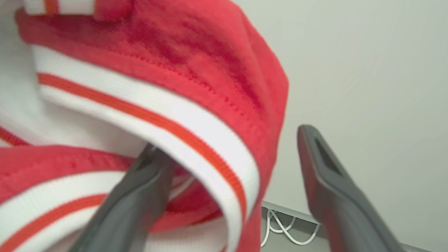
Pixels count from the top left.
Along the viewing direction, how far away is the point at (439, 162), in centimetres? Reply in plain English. The point at (439, 162) has a depth from the camera of 54.4 cm.
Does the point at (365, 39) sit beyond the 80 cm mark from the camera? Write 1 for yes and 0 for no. 0
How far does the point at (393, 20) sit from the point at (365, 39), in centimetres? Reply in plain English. Taking depth into account, the point at (365, 39) and the point at (393, 20) are 5.3 cm apart.
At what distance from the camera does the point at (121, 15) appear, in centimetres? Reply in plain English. The point at (121, 15) appears at a camera distance of 7.8 cm.
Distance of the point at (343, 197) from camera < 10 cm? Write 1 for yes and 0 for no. 1
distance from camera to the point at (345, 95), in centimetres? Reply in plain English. From where the picture was taken, the point at (345, 95) is about 57.5 cm away.
